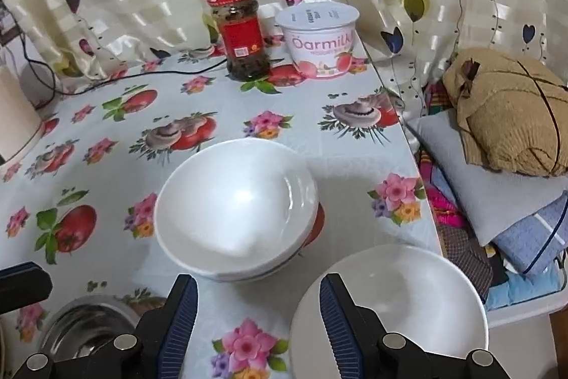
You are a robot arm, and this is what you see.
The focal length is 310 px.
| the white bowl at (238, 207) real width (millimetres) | 109 |
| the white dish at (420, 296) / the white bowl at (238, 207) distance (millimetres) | 144 |
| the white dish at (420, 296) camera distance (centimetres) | 16.1 |
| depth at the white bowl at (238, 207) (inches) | 9.2 |
